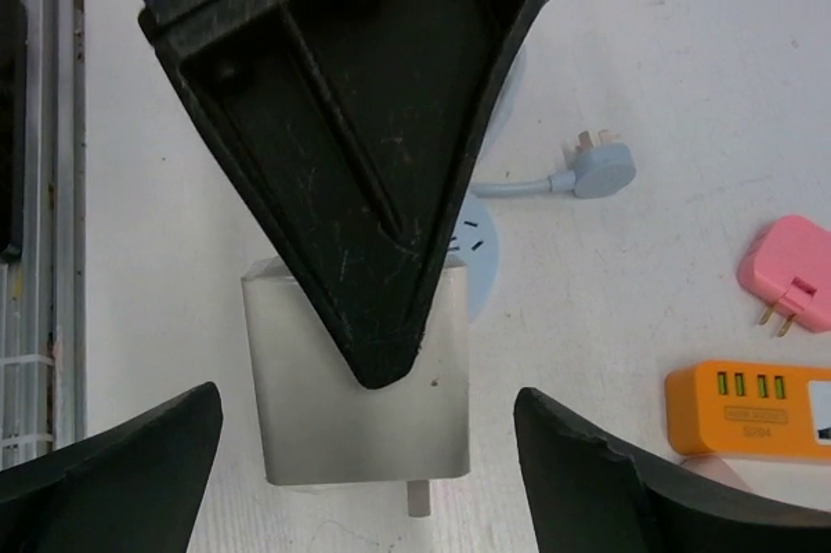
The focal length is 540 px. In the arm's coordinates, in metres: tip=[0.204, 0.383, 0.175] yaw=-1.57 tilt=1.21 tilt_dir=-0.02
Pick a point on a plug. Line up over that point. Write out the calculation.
Plug: at (786, 263)
Where the gripper would land: (366, 400)
Error right in the picture: about 0.250 m
Error up in the picture: about 0.116 m
Picture right, in the arm's axes = (cos(yaw), sin(yaw)) = (cos(-1.57), sin(-1.57)) = (0.001, -1.000)
Picture up, in the arm's axes = (-sin(yaw), cos(yaw)) = (1.000, 0.001)
Move = error right * picture right + error up * picture up = 0.250 * (0.001, -1.000) + 0.116 * (1.000, 0.001) = (0.116, -0.250) m
New position = tip + move = (0.204, 0.383) + (0.116, -0.250) = (0.320, 0.133) m
Length of the move = sqrt(0.116^2 + (-0.250)^2) = 0.276 m
Lined up to begin with (within 0.02 m)? 0.276 >= 0.02, so no
